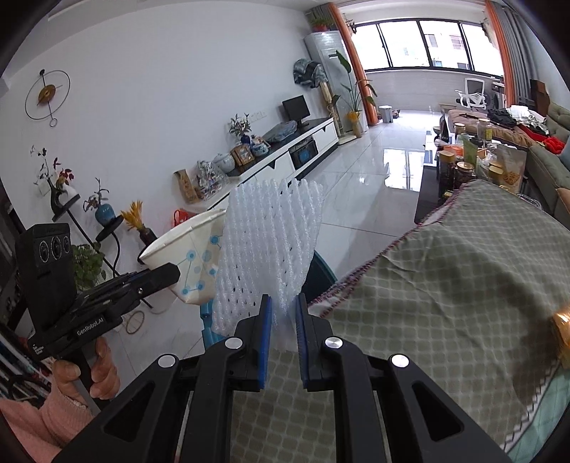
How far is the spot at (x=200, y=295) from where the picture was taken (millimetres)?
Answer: about 187 millimetres
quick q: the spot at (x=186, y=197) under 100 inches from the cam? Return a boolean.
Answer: true
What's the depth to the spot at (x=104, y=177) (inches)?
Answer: about 42.1 inches
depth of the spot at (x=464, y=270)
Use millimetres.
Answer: about 143 millimetres
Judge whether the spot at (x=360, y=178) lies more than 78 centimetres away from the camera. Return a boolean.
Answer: true
